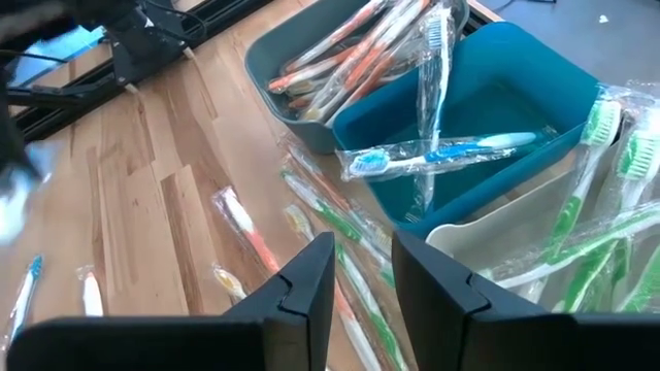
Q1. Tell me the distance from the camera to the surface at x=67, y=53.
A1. I'd say 63.5 centimetres.

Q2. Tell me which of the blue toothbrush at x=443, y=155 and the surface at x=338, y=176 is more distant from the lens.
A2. The surface at x=338, y=176 is the more distant one.

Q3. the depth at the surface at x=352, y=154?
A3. It's about 25.4 centimetres away.

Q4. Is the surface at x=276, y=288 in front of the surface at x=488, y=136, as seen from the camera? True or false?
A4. True

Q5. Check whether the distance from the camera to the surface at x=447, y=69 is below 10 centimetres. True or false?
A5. False

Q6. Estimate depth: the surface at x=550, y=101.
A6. Approximately 29.2 centimetres.

